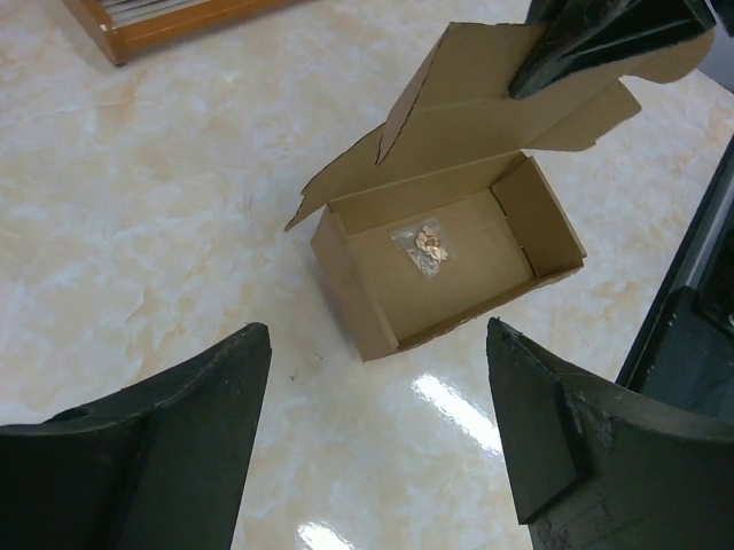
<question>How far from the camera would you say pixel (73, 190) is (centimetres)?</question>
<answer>Maybe 32.2 centimetres.</answer>
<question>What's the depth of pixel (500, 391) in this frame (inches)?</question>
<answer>Close to 5.1 inches.</answer>
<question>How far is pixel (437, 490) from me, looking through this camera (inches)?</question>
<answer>Estimated at 11.7 inches.</answer>
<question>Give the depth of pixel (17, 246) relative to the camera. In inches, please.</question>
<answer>It's roughly 11.7 inches from the lens.</answer>
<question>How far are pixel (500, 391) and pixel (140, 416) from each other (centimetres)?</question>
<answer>They're about 9.5 centimetres apart.</answer>
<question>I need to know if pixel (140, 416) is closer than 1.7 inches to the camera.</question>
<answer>nope</answer>
